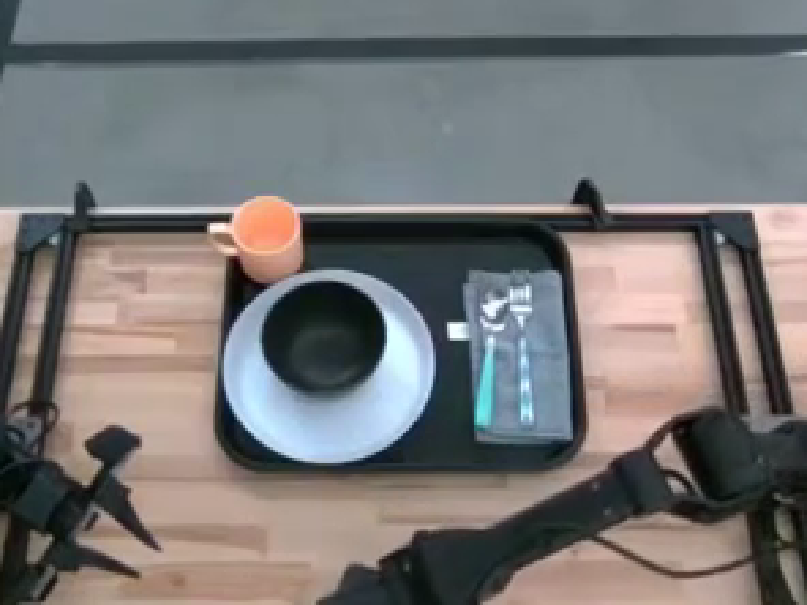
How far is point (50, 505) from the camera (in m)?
0.780
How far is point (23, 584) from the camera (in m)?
0.809
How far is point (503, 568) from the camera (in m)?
0.724
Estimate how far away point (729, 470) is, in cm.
70.0
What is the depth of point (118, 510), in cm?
84.0
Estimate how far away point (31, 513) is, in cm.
77.5
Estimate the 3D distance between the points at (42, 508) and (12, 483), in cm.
7.6
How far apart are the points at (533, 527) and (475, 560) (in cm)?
5.7
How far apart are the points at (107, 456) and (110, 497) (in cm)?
3.9
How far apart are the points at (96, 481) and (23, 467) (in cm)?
7.1
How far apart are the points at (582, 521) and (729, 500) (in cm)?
11.8
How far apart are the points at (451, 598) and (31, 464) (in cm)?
42.4
